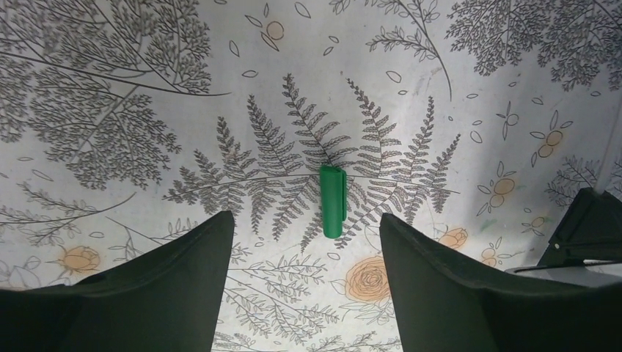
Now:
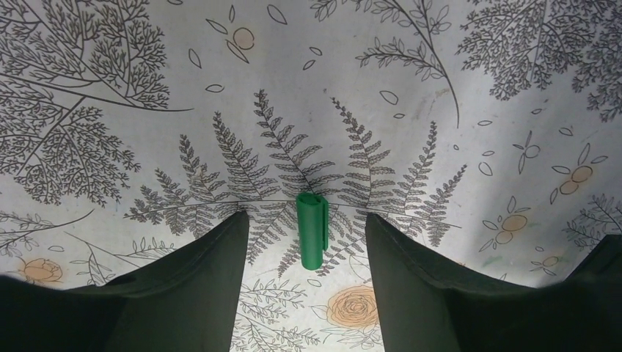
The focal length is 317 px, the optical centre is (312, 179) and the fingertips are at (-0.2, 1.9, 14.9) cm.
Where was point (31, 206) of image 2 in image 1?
[79, 192]
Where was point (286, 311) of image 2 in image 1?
[308, 288]
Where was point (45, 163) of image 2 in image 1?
[96, 149]
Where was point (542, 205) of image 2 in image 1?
[525, 168]
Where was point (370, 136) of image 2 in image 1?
[379, 111]
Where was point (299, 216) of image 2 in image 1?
[321, 190]
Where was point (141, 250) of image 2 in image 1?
[175, 232]
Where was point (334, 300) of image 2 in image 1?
[351, 273]
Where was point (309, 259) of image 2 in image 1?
[330, 232]
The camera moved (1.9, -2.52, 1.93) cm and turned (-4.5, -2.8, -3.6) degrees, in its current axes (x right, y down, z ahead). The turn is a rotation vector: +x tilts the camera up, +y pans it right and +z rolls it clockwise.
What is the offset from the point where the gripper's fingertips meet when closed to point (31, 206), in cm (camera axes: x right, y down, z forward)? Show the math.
Match in image 1: (79, 192)
Lens distortion: small
With the camera's turn undone = (79, 192) rotated by (4.5, 2.8, 3.6) degrees = (102, 153)
Shift in x = 102 − 31 = 71 px
Pixels from centre = 102 − 312 = -210 px
Depth = (focal length × move right − pixels from centre × move ahead) / shift = (317 × 1.9 − (-210) × 1.93) / 71 = (602.3 − (-405.3)) / 71 = 1007.6 / 71 = 14.2 cm
Right of the camera ≈ -12.8 cm
Down from the camera ≈ 1.2 cm
Offset = (right, down, depth) − fingertips = (-12.8, 1.2, 14.2) − (-0.2, 1.9, 14.9) = (-12.6, -0.7, -0.7) cm
Would the fingertips close on that exact spot? no
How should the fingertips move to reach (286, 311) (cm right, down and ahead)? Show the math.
Match in image 1: (308, 288)
Lens distortion: small
With the camera's turn undone = (308, 288) rotated by (4.5, 2.8, 3.6) degrees = (317, 261)
Shift in y = 261 − 311 = -50 px
Pixels from centre = 261 − 179 = 82 px
Depth = (focal length × move down − pixels from centre × move ahead) / shift = (317 × (-2.52) − 82 × 1.93) / (-50) = (-798.84 − 158.26) / (-50) = -957.1 / (-50) = 19.1 cm
Right of the camera = (x − centre x) × depth / focal length = (286 − 312) × 19.1 / 317 = -1.6 cm
Down from the camera = (y − centre y) × depth / focal length = (311 − 179) × 19.1 / 317 = 8.0 cm
Offset = (right, down, depth) − fingertips = (-1.6, 8.0, 19.1) − (-0.2, 1.9, 14.9) = (-1.4, 6.1, 4.2) cm
Would the fingertips close on that exact spot? no
